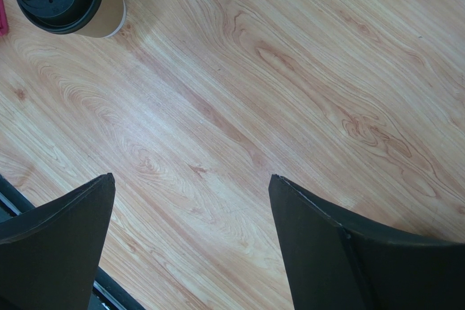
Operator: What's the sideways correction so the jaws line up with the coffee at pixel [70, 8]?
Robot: 107 mm to the left
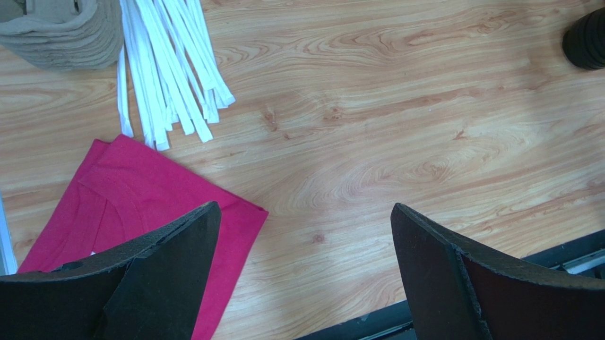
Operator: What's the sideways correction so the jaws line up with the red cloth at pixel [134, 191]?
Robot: 201 mm to the left
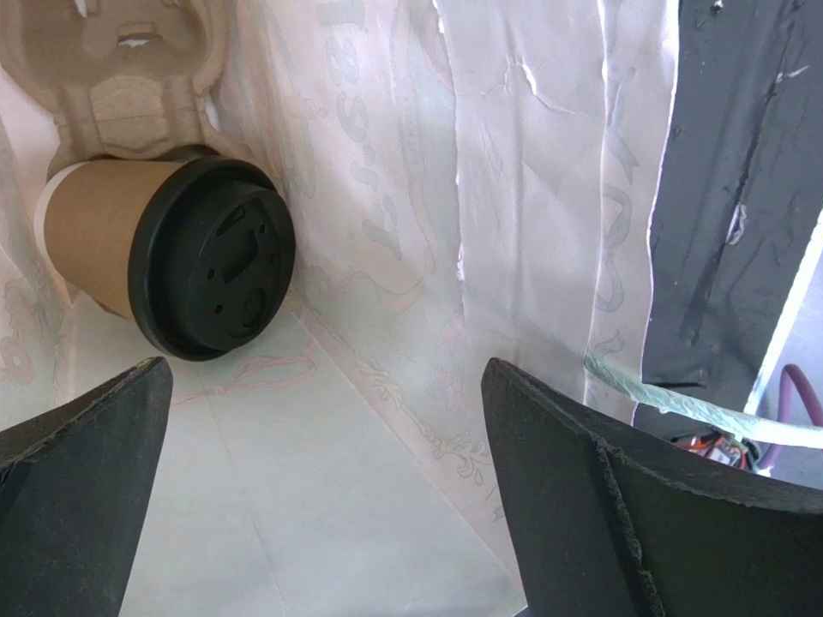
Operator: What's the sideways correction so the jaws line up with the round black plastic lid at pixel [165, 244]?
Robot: 63 mm to the left
